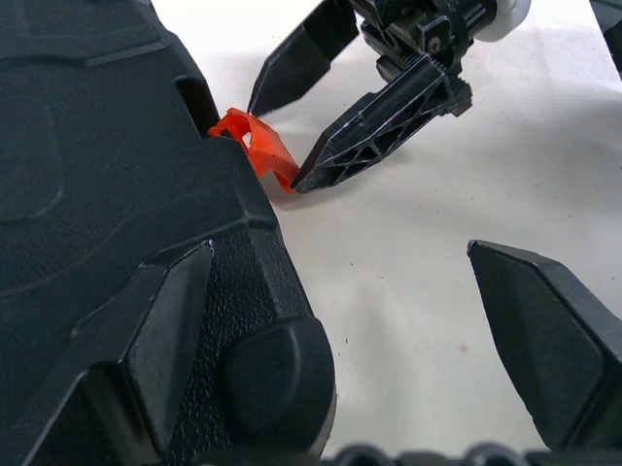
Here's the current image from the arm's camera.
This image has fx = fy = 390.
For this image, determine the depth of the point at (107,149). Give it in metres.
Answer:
0.123 metres
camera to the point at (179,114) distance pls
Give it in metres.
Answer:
0.134 metres
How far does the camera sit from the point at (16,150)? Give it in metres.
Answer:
0.120 metres
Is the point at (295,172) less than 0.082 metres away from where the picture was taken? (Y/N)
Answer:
N
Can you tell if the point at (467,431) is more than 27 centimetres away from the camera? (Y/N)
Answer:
N
